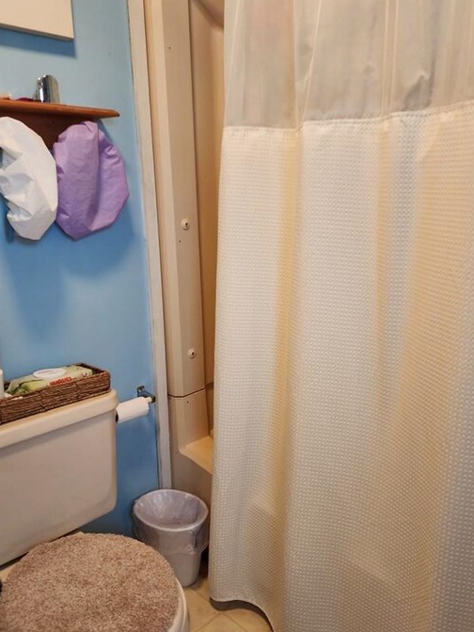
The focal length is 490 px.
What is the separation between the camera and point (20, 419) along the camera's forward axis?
3.97ft

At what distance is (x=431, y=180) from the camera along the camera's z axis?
37.1 inches

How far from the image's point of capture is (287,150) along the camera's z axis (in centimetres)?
121

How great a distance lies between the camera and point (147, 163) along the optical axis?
4.95 ft

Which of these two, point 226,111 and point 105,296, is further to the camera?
point 105,296

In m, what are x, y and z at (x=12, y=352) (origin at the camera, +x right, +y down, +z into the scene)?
(-0.60, 0.10, 1.35)

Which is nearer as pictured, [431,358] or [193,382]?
[431,358]

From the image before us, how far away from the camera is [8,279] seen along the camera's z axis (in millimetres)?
1316

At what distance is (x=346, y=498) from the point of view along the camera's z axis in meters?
1.20

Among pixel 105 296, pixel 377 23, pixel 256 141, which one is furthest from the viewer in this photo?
pixel 105 296

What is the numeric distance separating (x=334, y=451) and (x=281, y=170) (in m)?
0.71

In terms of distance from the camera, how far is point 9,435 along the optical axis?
3.85ft

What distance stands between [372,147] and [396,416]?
0.59 m

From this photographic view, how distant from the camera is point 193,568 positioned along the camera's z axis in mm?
1641

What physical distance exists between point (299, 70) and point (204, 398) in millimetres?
1116

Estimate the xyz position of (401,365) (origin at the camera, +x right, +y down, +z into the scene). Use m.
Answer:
(0.36, 0.11, 1.07)

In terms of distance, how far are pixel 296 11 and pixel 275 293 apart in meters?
0.65

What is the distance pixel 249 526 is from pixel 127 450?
48 cm

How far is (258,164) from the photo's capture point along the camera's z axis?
122 cm

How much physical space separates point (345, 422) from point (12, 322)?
908 millimetres

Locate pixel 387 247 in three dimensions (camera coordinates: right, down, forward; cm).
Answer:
(32, -15, 104)

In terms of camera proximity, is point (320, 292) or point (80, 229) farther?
point (80, 229)

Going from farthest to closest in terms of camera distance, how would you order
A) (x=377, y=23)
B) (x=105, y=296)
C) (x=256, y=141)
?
(x=105, y=296)
(x=256, y=141)
(x=377, y=23)
